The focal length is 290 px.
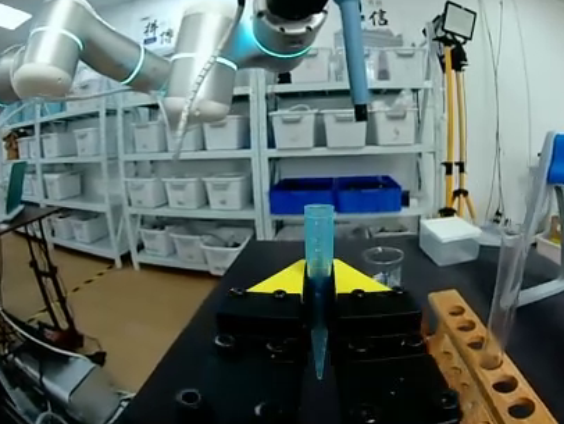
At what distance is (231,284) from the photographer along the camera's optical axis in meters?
0.560

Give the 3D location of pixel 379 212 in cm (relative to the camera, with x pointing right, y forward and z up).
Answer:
(60.9, 176.9, -1.0)

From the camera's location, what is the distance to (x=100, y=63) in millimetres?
456

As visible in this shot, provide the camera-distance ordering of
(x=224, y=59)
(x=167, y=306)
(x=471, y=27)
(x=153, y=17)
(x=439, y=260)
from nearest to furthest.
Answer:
(x=224, y=59) < (x=439, y=260) < (x=471, y=27) < (x=167, y=306) < (x=153, y=17)

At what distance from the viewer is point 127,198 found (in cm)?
218.2

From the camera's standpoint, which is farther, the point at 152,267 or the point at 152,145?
the point at 152,267

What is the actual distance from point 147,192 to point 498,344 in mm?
2255

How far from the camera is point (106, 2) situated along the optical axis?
2.196 m

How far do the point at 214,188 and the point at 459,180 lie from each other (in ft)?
5.704

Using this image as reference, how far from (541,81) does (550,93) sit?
0.183 metres

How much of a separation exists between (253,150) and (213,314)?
60.66 inches

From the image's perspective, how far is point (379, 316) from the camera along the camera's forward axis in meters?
0.082

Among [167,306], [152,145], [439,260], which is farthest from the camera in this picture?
[152,145]

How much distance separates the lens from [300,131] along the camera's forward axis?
174.8 cm

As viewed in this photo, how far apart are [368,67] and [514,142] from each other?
1.670m

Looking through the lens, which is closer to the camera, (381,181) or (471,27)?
(471,27)

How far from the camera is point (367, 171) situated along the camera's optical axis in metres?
2.324

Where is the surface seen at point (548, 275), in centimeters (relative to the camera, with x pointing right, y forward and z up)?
(48.1, 37.1, -15.4)

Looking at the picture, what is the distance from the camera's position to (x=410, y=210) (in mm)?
1781

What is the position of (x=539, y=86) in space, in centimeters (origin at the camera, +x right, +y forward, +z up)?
(250.1, 182.7, 110.0)

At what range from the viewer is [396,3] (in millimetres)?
1900

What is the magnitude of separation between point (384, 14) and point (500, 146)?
5.272 ft

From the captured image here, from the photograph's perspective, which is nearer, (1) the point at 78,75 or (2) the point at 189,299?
(2) the point at 189,299
